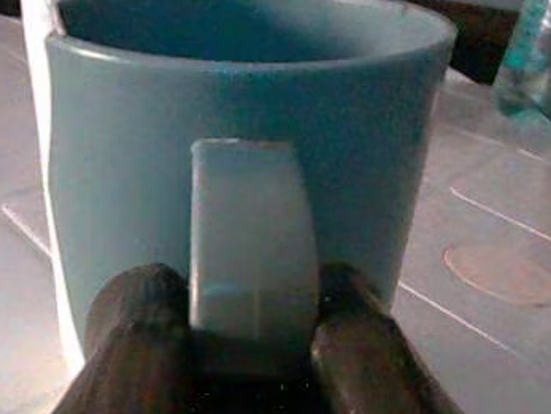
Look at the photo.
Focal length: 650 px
Can you see the blue ceramic mug? (Y/N)
Y
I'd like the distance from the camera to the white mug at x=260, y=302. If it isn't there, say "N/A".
N/A
I want to know how far the spot at pixel x=278, y=251 is from the camera.
around 73 mm
distance from the spot at pixel x=535, y=276 to the spot at pixel x=180, y=373?
around 247 mm
